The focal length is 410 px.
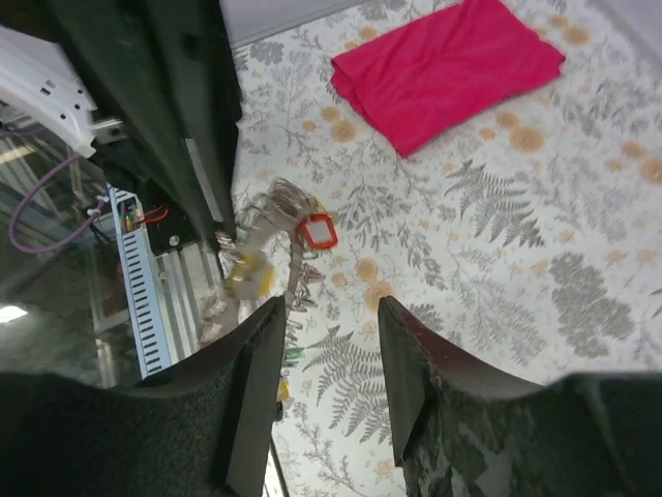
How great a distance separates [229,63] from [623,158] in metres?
0.573

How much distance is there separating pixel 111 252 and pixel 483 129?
22.37 inches

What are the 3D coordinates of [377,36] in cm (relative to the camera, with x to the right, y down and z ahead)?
(7.1, -36.3, 67.6)

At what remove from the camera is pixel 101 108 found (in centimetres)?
19.8

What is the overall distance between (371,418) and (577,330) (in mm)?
265

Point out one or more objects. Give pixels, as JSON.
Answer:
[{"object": "keyring", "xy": [294, 257]}]

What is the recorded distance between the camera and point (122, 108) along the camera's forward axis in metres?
0.155

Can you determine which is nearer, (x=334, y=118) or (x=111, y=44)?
(x=111, y=44)

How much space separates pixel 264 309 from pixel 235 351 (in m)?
0.036

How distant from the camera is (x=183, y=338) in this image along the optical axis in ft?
1.704

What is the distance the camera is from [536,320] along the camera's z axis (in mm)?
485

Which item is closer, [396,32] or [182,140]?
[182,140]

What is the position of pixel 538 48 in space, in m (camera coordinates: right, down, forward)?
(0.311, -0.313, 0.611)

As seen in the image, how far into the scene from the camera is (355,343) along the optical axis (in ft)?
1.627

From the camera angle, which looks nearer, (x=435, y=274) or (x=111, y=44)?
(x=111, y=44)

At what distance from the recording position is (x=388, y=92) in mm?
606

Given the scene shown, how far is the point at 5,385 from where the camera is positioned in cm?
3.4

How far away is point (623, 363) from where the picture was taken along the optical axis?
18.03 inches
